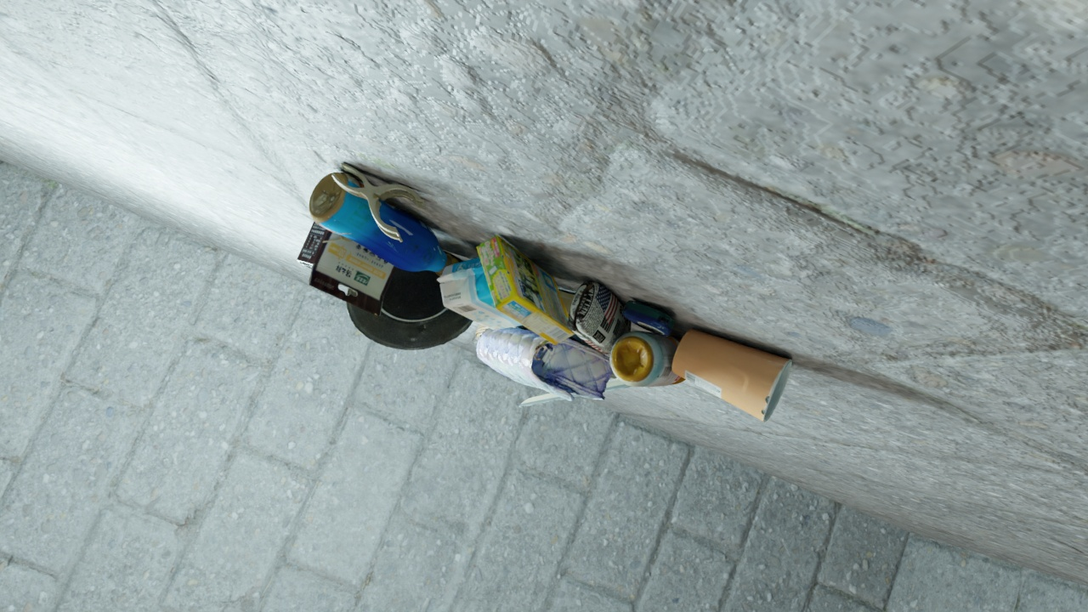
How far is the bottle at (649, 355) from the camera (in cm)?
99.8
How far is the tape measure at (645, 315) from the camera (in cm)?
91.4
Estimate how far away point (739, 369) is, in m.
0.88
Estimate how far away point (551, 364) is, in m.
1.03
